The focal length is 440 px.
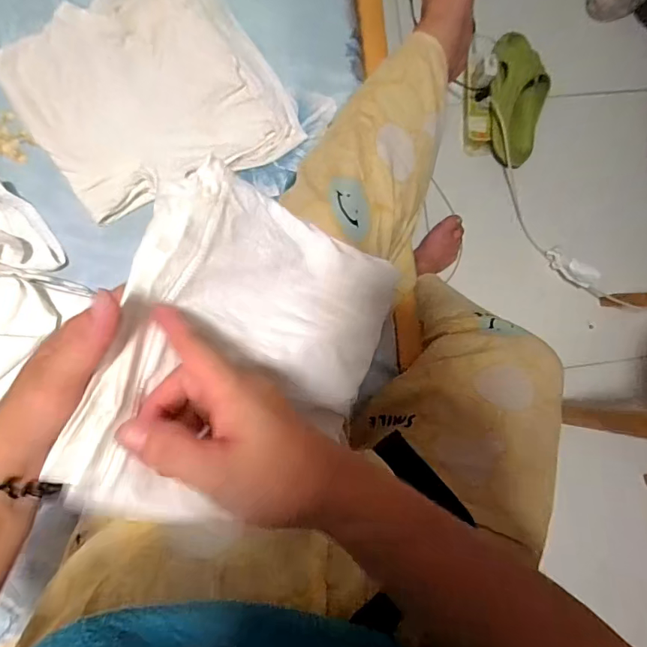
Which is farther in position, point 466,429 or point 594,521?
point 594,521

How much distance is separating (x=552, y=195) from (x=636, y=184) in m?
0.25

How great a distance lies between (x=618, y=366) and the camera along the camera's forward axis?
2.910 ft

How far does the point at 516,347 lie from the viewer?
50.6 centimetres

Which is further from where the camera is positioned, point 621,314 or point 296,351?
point 621,314

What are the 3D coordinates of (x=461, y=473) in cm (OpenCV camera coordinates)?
(13.0, 14.1, 41.8)

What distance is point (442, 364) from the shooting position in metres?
0.50

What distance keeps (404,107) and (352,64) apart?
125mm

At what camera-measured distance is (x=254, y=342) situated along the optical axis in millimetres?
310

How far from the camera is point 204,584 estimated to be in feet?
0.91

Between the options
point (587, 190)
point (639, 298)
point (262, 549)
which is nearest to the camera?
point (262, 549)

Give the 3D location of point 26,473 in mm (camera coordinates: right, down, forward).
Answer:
(-165, 83, 247)

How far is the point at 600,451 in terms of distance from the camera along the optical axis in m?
1.05

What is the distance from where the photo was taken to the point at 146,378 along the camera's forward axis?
260 millimetres

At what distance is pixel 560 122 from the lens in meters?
1.24

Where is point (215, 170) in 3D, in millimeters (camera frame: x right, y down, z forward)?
(-72, -103, 299)

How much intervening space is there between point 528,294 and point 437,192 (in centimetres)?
28.9

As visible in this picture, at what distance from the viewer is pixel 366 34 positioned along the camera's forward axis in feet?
1.90

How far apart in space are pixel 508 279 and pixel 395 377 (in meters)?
0.56

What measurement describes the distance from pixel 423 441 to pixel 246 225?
0.28 m

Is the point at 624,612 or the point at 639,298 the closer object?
the point at 639,298

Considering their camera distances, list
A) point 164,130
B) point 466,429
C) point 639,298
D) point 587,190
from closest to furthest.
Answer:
point 466,429 < point 164,130 < point 639,298 < point 587,190

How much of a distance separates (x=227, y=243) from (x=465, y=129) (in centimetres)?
80.8
